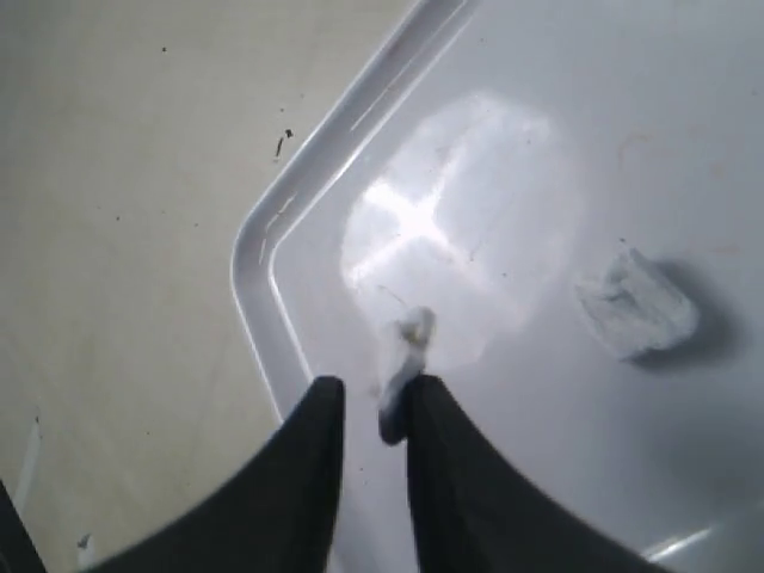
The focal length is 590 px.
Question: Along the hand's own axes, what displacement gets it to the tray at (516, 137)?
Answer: right by 4 cm; up by 4 cm; forward by 8 cm

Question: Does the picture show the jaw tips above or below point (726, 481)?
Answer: above

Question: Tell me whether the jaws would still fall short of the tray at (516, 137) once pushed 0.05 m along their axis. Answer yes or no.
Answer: yes

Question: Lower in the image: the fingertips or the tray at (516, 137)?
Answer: the fingertips

